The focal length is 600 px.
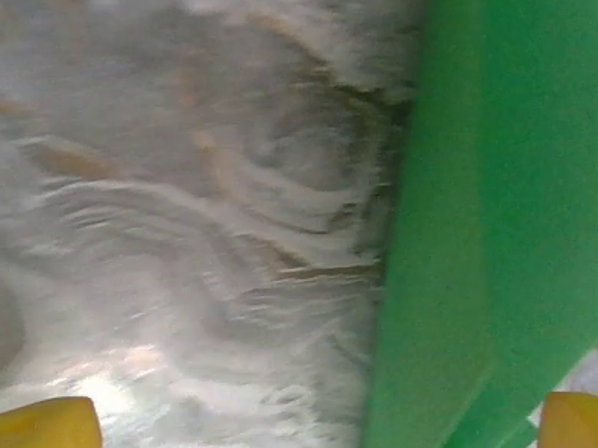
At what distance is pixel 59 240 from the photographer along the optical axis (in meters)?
0.10

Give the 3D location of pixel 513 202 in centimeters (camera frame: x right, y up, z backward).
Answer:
(4.6, 0.5, -12.7)

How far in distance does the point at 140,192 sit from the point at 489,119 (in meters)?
0.07

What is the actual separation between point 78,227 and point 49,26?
0.105 feet

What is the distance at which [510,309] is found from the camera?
0.432 feet

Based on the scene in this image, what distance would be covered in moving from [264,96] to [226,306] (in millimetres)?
44

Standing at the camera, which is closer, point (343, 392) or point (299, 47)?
point (299, 47)

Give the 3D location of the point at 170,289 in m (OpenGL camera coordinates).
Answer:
(-0.025, -0.012, -0.115)

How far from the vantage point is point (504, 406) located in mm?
140

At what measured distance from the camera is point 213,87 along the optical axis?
0.349ft

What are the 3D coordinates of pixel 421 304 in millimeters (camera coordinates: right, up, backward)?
(28, -18, -135)

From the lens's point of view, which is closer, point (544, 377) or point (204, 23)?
point (204, 23)

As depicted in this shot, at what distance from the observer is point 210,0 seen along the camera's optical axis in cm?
10.0

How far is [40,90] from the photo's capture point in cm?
8.8

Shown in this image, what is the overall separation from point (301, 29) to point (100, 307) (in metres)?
0.06

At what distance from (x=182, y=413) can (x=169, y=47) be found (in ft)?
0.25

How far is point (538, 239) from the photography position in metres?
0.13

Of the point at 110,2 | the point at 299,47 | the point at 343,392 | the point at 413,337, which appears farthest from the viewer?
the point at 343,392

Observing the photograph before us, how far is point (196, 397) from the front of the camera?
0.13 metres

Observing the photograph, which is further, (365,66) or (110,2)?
(365,66)

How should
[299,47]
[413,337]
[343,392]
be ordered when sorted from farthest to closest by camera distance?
[343,392] → [413,337] → [299,47]

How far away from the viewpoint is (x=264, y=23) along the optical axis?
0.11m

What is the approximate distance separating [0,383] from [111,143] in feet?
0.14
